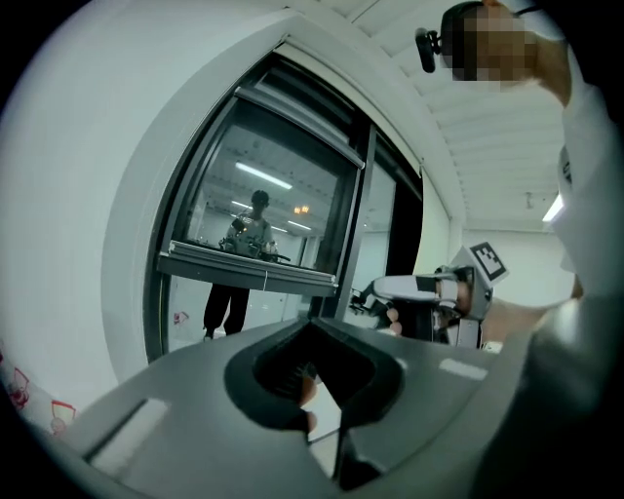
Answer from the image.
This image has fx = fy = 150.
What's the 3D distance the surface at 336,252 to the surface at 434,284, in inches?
24.8
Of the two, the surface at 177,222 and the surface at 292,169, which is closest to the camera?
surface at 177,222
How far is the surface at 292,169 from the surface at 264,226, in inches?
12.1
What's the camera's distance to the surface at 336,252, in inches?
30.1
